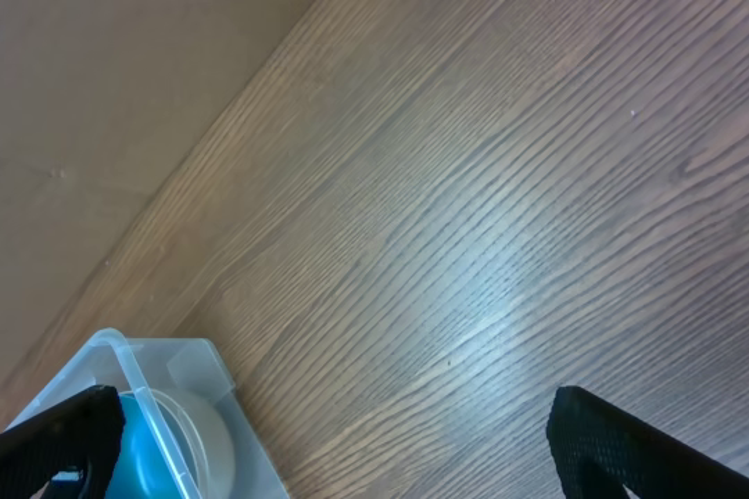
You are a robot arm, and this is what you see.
Q1. If I'm looking through this camera, how far away is the container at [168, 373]? A rough figure will do.
A1. 48 centimeters

Q2. What's the sideways correction so the jaws line up with the container? A rough figure will do.
A2. left 17 centimeters

